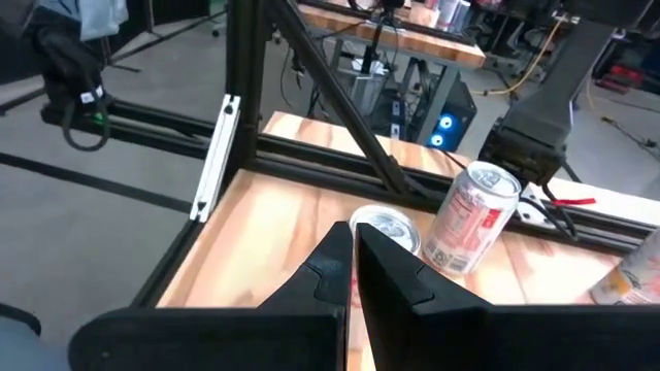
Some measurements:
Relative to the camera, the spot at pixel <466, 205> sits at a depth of three hundred thirty-three millimetres.
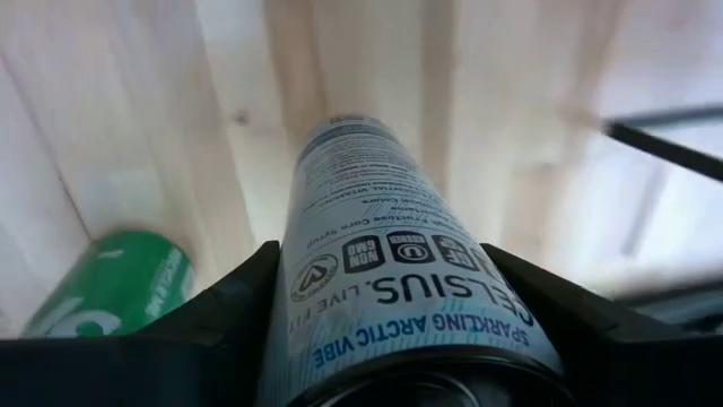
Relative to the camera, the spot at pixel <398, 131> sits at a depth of two hundred twenty-one millimetres.
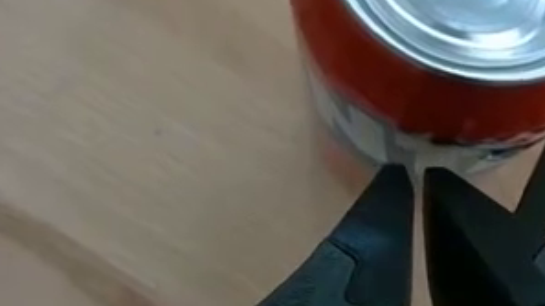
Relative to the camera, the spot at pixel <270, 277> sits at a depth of two hundred one millimetres.
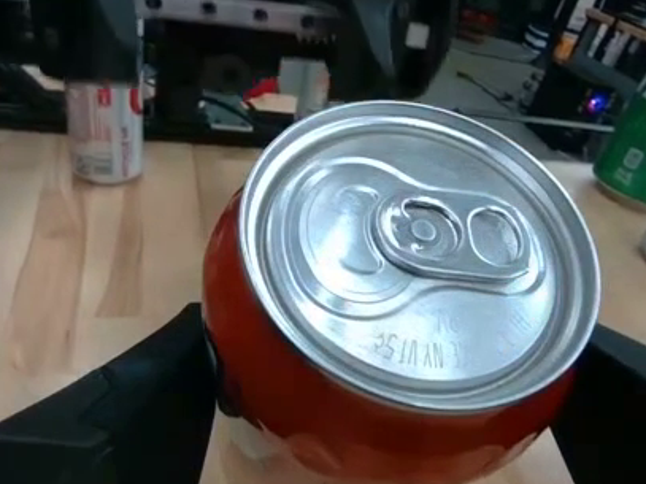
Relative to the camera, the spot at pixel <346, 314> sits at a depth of sixty-four millimetres.
